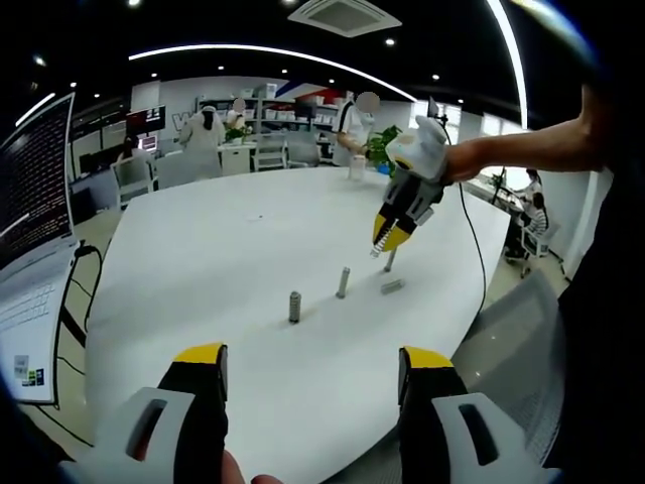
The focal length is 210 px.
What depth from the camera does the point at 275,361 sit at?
0.25 metres

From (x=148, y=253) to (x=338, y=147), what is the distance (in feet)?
5.27

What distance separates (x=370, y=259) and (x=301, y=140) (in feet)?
7.78

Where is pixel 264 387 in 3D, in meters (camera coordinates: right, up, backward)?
(-0.064, -0.166, -0.216)

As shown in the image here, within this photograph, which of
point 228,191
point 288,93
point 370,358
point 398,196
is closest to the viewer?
point 370,358

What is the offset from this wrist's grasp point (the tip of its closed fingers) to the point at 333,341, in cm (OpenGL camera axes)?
(1.9, -7.1, -17.2)

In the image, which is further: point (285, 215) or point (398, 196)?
point (285, 215)

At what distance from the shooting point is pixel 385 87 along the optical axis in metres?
4.42

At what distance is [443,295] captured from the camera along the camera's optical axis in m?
0.38

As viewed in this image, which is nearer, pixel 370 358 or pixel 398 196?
pixel 370 358

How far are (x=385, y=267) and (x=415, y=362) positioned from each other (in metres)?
0.37

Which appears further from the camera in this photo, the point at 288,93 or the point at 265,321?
the point at 288,93

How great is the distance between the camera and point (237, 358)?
0.24 metres

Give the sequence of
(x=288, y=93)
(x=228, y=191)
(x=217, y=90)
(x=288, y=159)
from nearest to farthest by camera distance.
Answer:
(x=228, y=191)
(x=288, y=159)
(x=217, y=90)
(x=288, y=93)

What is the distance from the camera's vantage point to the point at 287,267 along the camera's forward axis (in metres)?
0.42

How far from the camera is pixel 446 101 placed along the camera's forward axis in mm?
3852

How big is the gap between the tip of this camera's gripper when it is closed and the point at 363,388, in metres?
0.17

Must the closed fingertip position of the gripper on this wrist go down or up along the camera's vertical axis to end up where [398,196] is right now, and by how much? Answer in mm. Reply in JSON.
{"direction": "up", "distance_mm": 143}

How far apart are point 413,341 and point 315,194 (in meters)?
0.69

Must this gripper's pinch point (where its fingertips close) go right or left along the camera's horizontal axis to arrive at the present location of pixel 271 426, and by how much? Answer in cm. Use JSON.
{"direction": "left", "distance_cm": 5.4}

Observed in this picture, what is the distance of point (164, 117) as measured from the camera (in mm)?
2022

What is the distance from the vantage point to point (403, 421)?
64mm

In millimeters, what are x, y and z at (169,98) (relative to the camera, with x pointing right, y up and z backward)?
(-3713, 3865, -3322)

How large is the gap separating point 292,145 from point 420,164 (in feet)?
7.93

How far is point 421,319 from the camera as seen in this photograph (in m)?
0.33

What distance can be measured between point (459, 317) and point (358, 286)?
21.5cm

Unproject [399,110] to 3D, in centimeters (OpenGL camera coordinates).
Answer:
(241.3, 412.7, -489.1)
